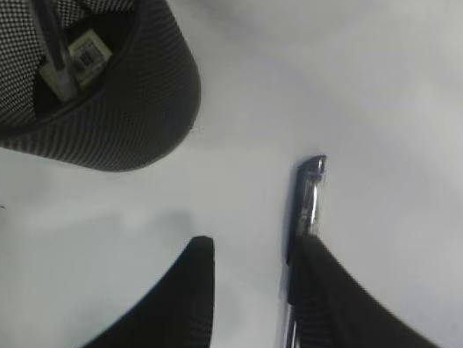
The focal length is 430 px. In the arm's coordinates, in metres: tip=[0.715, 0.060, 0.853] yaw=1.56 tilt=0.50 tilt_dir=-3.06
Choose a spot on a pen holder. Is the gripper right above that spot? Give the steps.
Pen holder: at (136, 111)
Where the gripper would land: (260, 244)
Gap right in the picture ≈ -0.041 m
Gap up in the picture ≈ 0.048 m
Picture right, in the arm's axes = (cos(yaw), sin(yaw)) = (cos(1.56), sin(1.56)) = (0.011, 1.000)
Picture up, in the arm's axes = (-sin(yaw), cos(yaw)) = (-1.000, 0.011)
Move = gap right × picture right + gap up × picture up = -0.041 × (0.011, 1.000) + 0.048 × (-1.000, 0.011) = (-0.048, -0.040) m
New position = tip + move = (0.715, 0.060) + (-0.048, -0.040) = (0.667, 0.020) m
Length of the move = √((-0.048)² + (-0.040)²) = 0.062 m
Lined up (within 0.02 m)? 0.062 ≥ 0.02, so no
